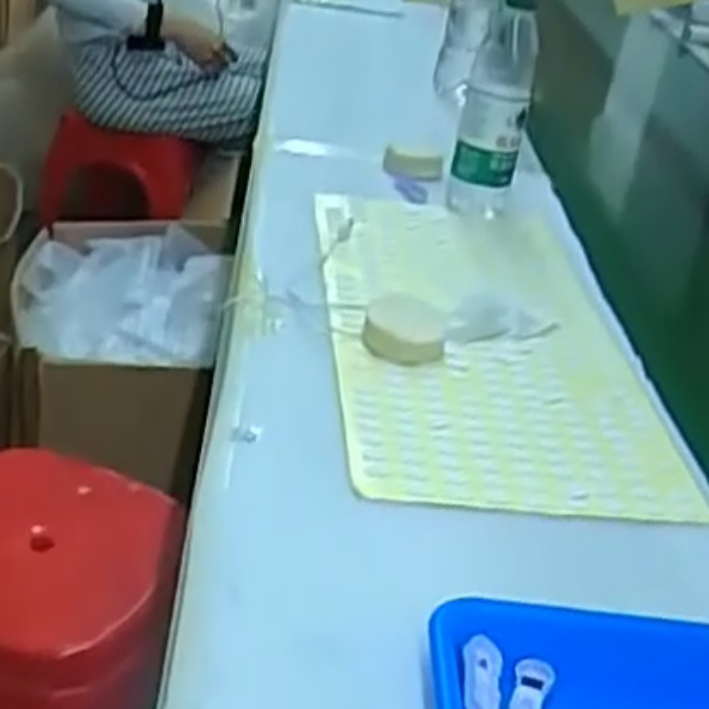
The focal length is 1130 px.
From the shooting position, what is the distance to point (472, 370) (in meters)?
0.89

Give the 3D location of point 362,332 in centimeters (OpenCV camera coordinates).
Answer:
(0.6, -1.7, 90.6)

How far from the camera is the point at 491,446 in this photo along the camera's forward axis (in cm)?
80.6

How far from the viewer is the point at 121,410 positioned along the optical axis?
1411mm

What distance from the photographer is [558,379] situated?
90.2 centimetres

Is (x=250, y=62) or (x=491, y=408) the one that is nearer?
(x=491, y=408)

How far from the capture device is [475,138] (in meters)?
1.14

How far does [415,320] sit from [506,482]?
0.677ft

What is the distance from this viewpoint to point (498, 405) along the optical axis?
859 millimetres

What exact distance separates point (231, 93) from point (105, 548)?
1.48m

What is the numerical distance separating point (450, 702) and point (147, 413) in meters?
0.91

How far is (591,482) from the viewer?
30.90 inches

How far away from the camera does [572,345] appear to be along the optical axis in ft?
3.11

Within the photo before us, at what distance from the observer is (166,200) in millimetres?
2341

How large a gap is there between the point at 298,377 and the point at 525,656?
307 millimetres

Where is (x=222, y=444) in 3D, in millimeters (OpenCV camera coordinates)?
(-88, 60, 752)

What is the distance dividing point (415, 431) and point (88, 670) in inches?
16.26

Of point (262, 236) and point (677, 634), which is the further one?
point (262, 236)

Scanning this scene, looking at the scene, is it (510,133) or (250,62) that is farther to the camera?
(250,62)

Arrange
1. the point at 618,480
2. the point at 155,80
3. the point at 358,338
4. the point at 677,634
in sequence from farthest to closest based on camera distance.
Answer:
1. the point at 155,80
2. the point at 358,338
3. the point at 618,480
4. the point at 677,634

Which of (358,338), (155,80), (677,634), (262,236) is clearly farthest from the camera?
(155,80)

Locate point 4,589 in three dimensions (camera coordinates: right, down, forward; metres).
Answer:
(-0.338, 0.227, 1.083)

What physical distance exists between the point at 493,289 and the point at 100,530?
46.3 centimetres
